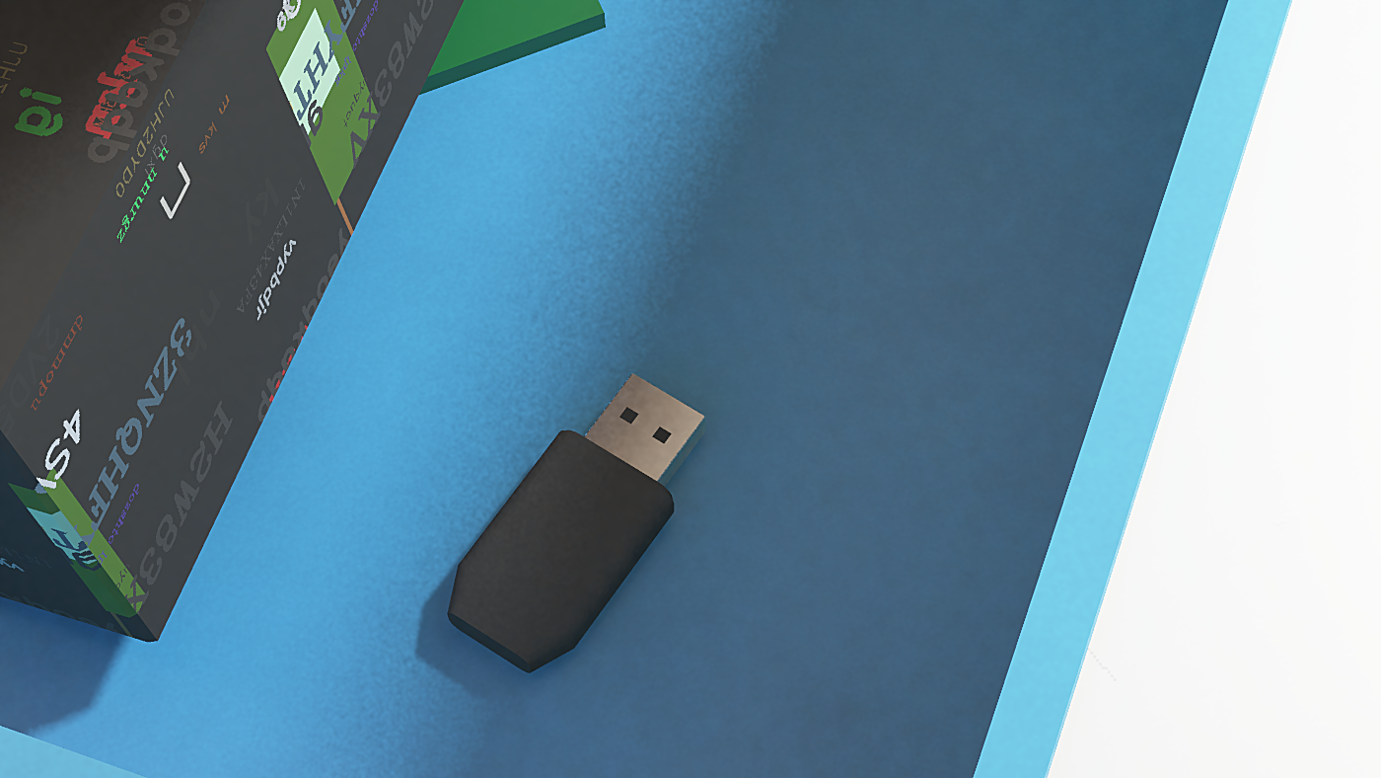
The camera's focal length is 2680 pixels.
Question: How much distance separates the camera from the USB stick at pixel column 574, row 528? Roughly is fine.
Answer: The estimated depth of the USB stick at pixel column 574, row 528 from the camera is 35 centimeters.

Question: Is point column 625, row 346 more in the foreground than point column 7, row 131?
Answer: no

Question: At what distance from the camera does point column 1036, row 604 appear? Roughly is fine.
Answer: The distance from the camera to point column 1036, row 604 is 22 centimeters.

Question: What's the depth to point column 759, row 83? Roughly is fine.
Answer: The estimated depth of point column 759, row 83 from the camera is 39 centimeters.

